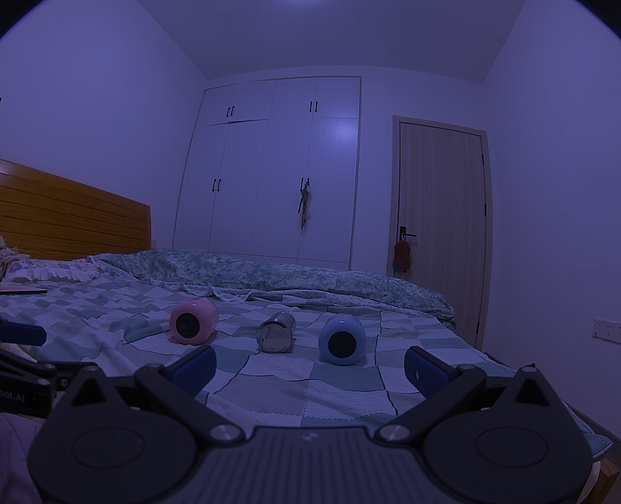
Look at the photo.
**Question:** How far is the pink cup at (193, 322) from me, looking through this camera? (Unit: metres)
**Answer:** about 0.48 m

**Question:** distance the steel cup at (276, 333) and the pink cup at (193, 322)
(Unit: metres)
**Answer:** about 0.15 m

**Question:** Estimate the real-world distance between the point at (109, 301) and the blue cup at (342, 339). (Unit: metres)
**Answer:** about 0.72 m

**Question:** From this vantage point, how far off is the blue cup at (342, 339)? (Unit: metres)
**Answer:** about 0.46 m

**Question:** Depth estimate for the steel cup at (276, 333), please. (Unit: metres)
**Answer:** about 0.50 m

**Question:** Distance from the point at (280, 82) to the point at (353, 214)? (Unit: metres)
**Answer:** about 1.64 m

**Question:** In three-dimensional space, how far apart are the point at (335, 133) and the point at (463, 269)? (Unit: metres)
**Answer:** about 1.65 m

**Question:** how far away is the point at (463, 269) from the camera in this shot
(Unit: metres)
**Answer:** about 2.20 m

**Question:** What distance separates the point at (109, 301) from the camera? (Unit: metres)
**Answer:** about 0.73 m

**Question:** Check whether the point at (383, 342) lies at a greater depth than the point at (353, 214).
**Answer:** nope

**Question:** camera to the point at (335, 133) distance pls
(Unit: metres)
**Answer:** about 2.38 m

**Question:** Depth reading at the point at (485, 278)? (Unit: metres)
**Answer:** about 2.17 m

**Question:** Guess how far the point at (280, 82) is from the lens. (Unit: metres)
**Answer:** about 2.47 m

